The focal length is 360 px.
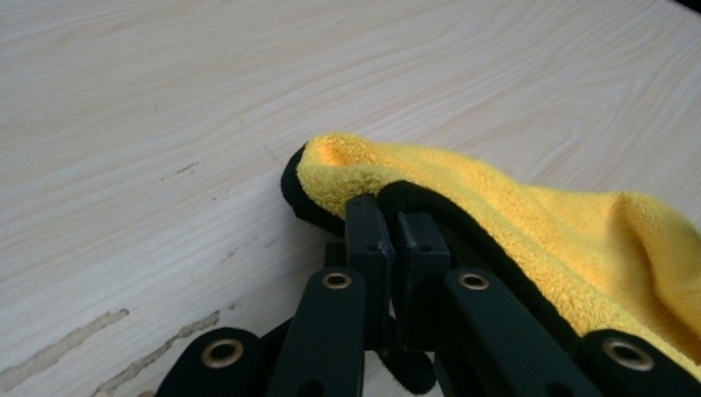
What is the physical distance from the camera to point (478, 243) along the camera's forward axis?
0.10 meters

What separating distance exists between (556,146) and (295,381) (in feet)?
0.84

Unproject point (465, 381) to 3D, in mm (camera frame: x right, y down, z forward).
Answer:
(22, 34, 67)

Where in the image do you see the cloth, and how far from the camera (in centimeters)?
(536, 224), 20.1 centimeters

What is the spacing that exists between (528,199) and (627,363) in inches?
6.51

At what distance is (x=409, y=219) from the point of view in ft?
0.31

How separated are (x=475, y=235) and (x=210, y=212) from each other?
5.19 inches

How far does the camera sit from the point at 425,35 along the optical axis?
309 mm

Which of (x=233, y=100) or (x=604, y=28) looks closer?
(x=233, y=100)

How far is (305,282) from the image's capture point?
0.17 meters

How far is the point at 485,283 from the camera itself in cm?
7.3

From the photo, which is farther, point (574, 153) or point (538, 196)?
point (574, 153)

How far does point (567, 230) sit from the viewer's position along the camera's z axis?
0.674 feet

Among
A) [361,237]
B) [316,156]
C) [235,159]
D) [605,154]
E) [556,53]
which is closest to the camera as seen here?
[361,237]

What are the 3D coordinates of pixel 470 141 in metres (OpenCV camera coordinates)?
(0.080, -0.038, 0.240)

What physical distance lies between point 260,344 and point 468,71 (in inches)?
11.08

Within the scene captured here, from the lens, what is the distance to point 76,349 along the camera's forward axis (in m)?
0.14

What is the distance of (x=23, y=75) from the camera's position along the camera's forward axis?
0.22 m
